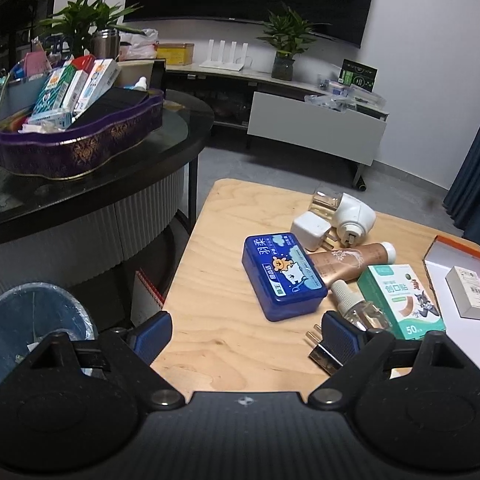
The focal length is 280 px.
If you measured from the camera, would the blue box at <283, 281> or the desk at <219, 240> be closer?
I'd say the blue box.
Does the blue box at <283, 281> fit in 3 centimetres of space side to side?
Nope.
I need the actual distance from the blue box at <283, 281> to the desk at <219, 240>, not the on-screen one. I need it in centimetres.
It comes to 11 centimetres.
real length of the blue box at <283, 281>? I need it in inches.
Approximately 4 inches.
